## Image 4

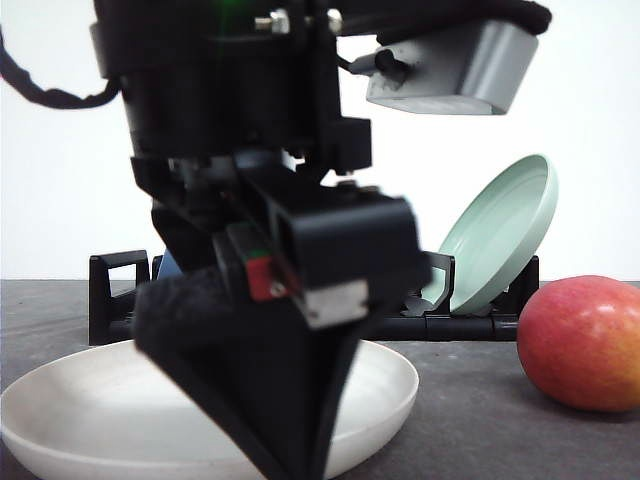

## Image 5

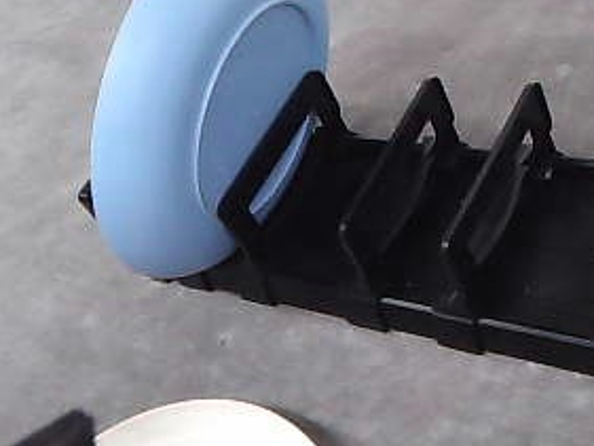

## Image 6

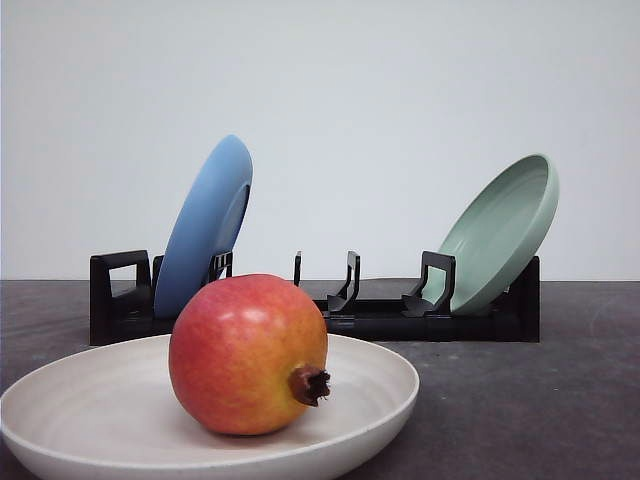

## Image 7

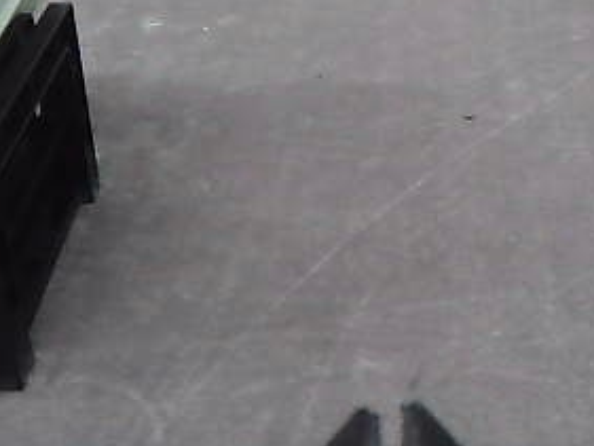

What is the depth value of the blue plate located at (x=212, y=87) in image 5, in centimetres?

around 44.8 cm

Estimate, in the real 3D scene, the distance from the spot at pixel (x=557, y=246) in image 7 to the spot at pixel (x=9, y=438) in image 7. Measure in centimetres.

around 20.3 cm

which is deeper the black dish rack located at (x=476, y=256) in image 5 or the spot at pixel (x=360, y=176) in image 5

the spot at pixel (x=360, y=176) in image 5

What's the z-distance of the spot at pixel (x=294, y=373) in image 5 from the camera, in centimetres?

around 49.9 cm

